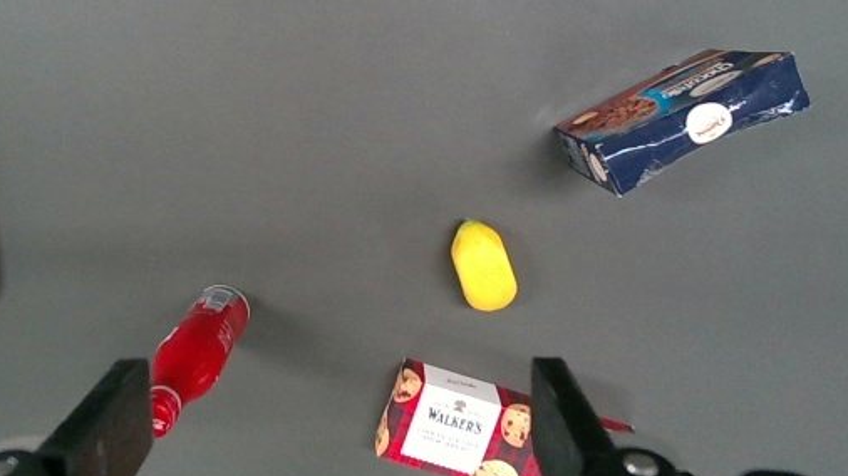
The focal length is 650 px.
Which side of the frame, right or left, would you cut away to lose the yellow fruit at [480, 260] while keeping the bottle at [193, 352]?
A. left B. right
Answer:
B
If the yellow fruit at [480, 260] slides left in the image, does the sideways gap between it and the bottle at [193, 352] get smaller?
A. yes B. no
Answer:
A
